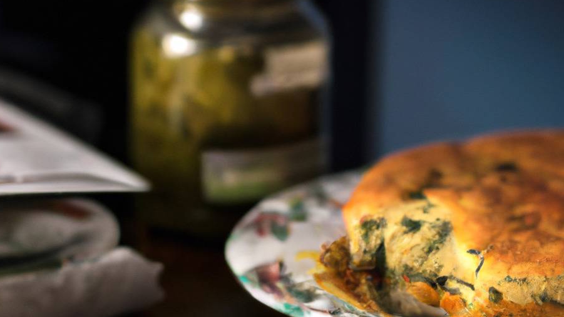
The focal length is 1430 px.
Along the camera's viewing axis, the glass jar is 24 inches out.
